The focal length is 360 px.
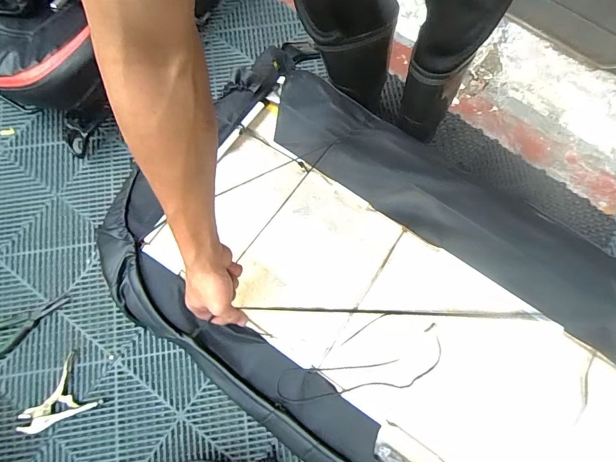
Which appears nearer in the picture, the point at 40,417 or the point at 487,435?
the point at 487,435

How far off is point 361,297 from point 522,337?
29.0 cm

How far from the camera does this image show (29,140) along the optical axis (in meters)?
0.955

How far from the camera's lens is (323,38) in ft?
1.947

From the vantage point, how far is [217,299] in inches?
18.02

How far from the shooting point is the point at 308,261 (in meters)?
0.635

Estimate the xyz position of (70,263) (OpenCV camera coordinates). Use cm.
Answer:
(-55.6, 7.5, 89.2)

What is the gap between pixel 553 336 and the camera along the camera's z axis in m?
0.598

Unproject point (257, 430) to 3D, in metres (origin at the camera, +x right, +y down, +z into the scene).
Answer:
(-0.106, 0.435, 0.795)

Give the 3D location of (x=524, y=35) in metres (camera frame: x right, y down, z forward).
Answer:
(0.619, -0.557, 0.985)

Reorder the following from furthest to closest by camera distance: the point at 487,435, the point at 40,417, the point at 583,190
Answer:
the point at 583,190
the point at 40,417
the point at 487,435

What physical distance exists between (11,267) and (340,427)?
830 mm

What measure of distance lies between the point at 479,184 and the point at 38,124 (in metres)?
1.068

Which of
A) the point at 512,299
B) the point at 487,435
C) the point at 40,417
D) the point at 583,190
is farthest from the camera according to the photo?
the point at 583,190

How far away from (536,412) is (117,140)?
107.7cm

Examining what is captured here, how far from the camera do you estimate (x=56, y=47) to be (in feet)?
2.399

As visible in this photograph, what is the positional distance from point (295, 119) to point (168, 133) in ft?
1.354

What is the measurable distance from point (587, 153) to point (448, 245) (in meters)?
0.600

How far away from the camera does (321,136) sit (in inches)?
27.02

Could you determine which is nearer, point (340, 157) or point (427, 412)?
point (427, 412)

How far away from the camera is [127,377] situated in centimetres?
82.5

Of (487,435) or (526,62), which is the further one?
(526,62)

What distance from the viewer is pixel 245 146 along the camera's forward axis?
2.423 ft
